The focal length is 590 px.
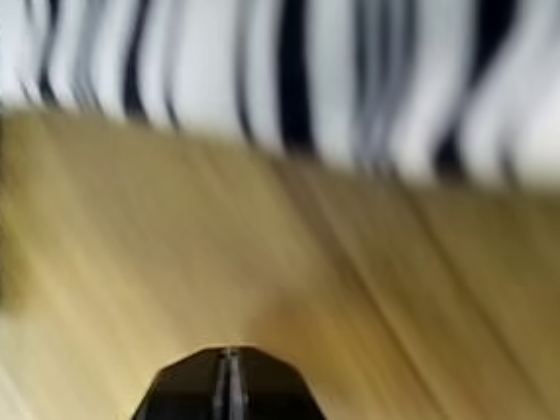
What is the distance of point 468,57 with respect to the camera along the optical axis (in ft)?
0.234

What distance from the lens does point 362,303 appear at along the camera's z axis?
0.089 m

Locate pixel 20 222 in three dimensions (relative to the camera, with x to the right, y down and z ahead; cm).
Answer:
(-5.6, 0.3, 12.5)

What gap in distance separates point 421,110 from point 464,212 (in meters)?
0.015

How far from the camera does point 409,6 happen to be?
0.073 metres

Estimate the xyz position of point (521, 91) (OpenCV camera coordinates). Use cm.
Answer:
(2.6, -1.2, 7.0)

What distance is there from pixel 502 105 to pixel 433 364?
37 millimetres

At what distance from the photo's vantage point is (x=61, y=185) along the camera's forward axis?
0.116 meters

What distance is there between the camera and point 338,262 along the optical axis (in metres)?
0.089

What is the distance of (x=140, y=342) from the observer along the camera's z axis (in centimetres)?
11.7

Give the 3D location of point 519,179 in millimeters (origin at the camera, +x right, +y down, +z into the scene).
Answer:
(29, -3, 77)

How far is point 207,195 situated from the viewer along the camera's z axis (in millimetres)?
98

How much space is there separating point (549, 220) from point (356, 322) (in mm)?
29

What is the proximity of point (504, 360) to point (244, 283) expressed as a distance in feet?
0.134

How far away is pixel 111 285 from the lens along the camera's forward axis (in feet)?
0.384

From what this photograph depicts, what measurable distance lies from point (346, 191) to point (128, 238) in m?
0.046

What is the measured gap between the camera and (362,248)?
0.285 ft

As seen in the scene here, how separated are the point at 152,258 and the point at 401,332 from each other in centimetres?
4.8
